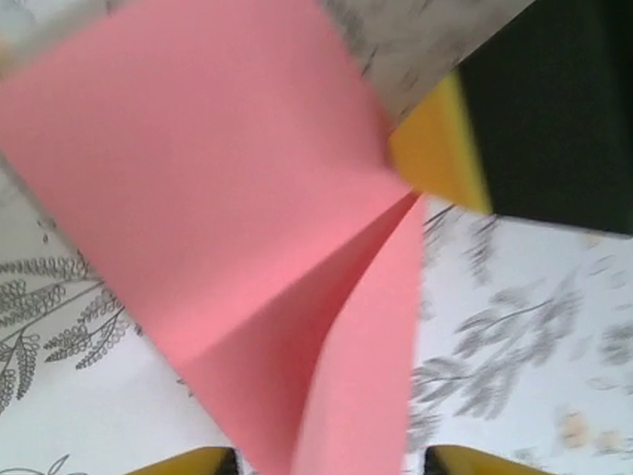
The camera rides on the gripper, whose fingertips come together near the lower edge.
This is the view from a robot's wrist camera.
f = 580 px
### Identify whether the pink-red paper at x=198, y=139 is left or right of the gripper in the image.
left

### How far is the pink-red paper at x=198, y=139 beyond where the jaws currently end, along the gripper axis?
9.9 centimeters

